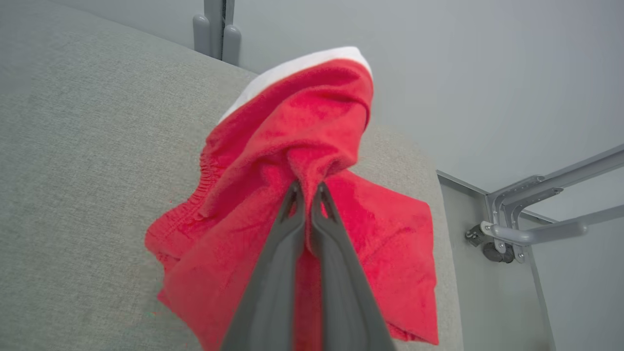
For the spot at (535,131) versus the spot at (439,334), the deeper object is the spot at (535,131).
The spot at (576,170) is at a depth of sixty-three centimetres.
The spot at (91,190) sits nineteen centimetres from the camera.
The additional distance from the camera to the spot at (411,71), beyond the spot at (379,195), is thirty centimetres.
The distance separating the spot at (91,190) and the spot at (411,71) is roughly sixty centimetres.
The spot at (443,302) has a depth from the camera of twenty-seven centimetres.
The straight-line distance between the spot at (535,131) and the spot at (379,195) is sixty-three centimetres.
